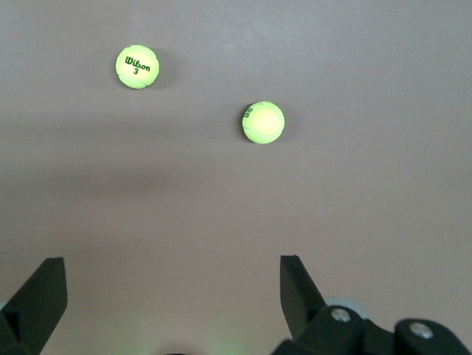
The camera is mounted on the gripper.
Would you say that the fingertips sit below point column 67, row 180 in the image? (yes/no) yes
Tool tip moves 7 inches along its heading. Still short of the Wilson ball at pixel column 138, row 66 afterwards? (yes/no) yes
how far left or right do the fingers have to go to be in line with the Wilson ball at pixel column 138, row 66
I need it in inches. left 2.9 inches
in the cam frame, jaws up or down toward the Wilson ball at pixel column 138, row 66 up
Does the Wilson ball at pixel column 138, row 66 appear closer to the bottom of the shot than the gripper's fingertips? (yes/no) no
